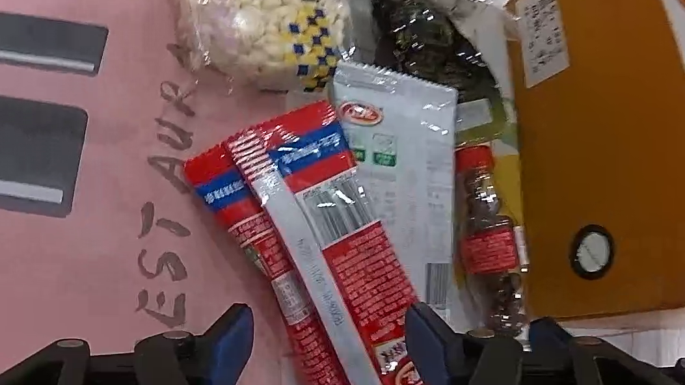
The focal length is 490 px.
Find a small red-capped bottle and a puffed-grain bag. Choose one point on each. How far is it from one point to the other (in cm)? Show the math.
Small red-capped bottle: pixel (489, 234), depth ≈ 21.4 cm
Puffed-grain bag: pixel (255, 3), depth ≈ 18.7 cm
Gap across the image ≈ 14.2 cm
Depth gap = 21.4 - 18.7 = 2.7 cm
Total distance = √(gap across the image² + depth gap²) = √(14.2² + 2.7²) = 14.5 cm
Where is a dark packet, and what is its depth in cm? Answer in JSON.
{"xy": [427, 38], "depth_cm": 22.9}
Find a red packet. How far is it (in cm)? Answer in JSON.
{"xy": [328, 259], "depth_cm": 17.0}
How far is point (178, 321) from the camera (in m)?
0.164
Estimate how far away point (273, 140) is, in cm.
17.3
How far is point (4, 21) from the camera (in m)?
0.159
